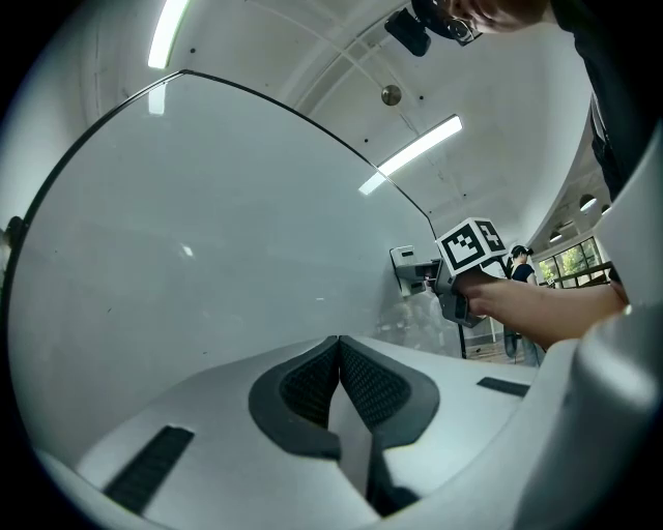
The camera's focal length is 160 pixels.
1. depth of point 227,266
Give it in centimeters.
14.0
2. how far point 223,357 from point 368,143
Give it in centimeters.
286.1
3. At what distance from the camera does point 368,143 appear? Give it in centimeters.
208.7
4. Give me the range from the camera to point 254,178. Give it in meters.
0.191
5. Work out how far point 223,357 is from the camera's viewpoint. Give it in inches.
4.4
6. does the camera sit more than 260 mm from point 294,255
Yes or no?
No
